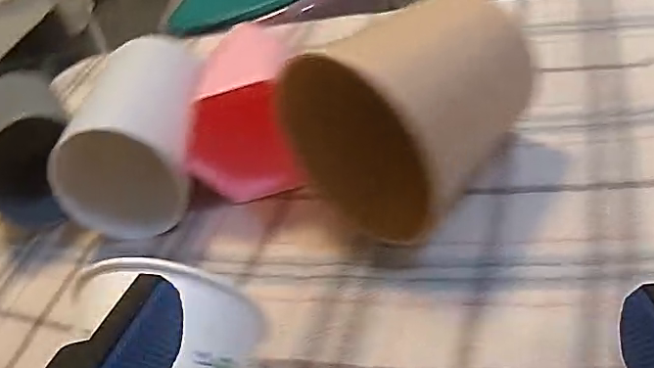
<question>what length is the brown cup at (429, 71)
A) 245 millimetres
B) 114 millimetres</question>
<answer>B)</answer>
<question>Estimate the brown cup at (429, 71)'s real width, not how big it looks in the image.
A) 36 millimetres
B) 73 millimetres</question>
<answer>B)</answer>
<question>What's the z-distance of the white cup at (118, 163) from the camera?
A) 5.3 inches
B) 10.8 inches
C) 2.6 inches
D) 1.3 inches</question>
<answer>B)</answer>
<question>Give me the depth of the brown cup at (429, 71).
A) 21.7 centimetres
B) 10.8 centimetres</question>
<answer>A)</answer>
